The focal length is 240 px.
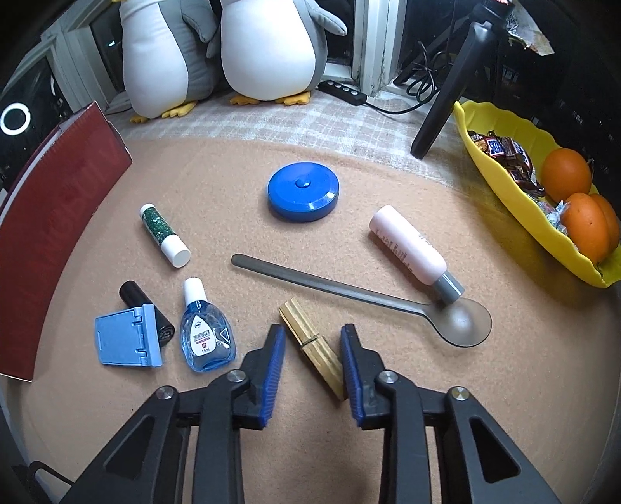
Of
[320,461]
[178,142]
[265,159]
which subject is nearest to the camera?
[320,461]

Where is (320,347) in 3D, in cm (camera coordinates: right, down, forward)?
(0.4, 3.9, 11.6)

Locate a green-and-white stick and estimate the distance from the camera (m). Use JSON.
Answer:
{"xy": [163, 230], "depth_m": 0.144}

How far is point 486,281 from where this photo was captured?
0.136 meters

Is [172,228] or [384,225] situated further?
[172,228]

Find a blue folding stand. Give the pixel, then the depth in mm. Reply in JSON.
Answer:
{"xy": [124, 341], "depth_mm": 113}

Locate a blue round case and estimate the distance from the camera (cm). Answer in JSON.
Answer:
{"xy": [303, 190], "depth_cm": 15.4}

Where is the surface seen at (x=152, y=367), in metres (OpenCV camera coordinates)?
(-0.103, 0.063, 0.120)

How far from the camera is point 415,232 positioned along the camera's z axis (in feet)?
0.432

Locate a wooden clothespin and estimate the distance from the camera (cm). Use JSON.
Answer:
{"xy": [311, 345], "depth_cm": 11.6}

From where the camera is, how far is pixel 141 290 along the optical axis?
132 millimetres

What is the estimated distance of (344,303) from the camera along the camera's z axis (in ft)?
0.444

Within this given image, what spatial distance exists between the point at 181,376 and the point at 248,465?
66 millimetres

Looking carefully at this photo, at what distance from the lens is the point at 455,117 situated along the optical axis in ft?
0.472

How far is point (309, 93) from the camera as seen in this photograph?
23.2cm

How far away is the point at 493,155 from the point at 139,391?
0.336 meters

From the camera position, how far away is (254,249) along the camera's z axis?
5.98 inches

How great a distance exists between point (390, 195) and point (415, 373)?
0.410 feet

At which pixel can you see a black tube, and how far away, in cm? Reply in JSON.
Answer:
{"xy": [134, 296], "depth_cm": 12.5}

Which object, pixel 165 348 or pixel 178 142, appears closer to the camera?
pixel 165 348

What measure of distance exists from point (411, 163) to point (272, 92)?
0.568ft

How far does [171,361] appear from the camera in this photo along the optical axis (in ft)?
0.401

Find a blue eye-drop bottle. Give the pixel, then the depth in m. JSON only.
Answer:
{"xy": [205, 333], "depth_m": 0.113}
